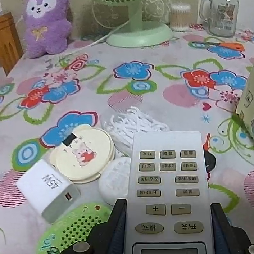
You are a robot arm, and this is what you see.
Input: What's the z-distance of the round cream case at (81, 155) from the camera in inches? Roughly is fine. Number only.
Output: 10
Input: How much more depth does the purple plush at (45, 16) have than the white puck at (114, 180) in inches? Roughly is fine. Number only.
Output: 11
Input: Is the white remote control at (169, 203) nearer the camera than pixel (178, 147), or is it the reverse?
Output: white remote control at (169, 203)
